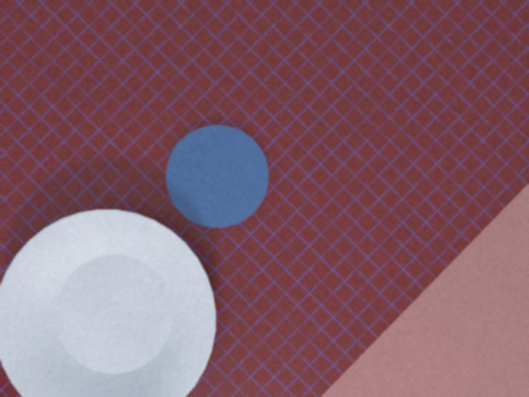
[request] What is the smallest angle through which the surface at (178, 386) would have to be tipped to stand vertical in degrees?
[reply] 58
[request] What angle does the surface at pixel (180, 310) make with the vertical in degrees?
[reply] 67
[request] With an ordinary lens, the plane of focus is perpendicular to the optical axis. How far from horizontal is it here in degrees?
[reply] 2
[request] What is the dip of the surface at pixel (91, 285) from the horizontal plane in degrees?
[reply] 0
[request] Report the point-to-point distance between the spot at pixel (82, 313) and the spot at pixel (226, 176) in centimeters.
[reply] 18
